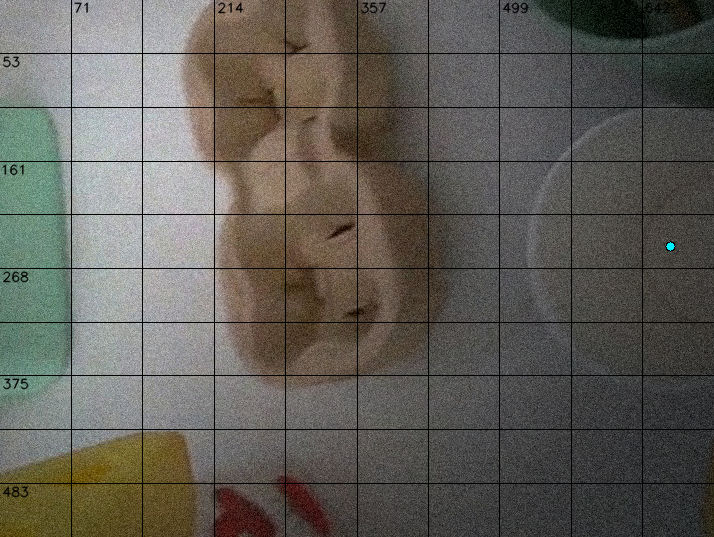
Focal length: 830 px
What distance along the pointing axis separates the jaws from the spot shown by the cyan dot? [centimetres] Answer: approximately 22.2cm
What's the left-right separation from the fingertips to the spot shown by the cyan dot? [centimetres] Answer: 9.1cm to the right
